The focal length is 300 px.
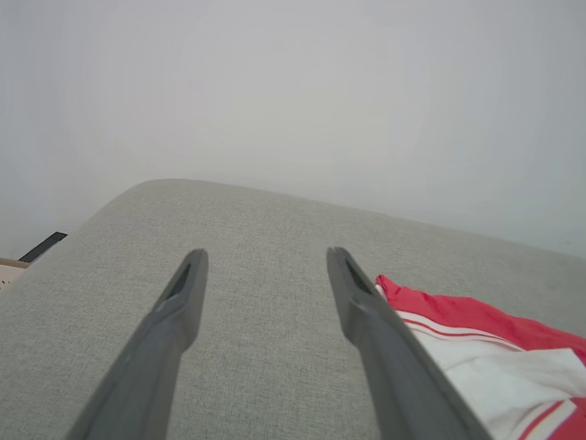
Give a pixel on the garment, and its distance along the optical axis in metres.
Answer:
(520, 360), 0.278 metres

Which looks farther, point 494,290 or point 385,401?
point 494,290

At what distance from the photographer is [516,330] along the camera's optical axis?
30.4cm

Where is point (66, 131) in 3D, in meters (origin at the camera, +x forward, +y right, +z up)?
(0.643, -0.534, 0.209)

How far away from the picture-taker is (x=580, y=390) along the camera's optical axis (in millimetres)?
255

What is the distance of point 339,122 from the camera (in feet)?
1.946

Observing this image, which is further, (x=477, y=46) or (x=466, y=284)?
(x=477, y=46)

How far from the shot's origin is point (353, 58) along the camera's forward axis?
0.531m

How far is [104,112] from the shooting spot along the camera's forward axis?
2.006ft

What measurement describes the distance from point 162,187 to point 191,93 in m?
0.238

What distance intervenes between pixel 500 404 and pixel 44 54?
0.896 m

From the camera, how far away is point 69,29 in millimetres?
525

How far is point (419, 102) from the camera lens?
56.4cm

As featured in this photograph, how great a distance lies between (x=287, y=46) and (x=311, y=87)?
82mm

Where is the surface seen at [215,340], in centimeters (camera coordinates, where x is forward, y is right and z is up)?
(25.0, -6.6, -10.2)

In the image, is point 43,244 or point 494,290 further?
point 43,244

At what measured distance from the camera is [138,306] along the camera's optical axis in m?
0.266

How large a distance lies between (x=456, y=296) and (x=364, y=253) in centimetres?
10.8
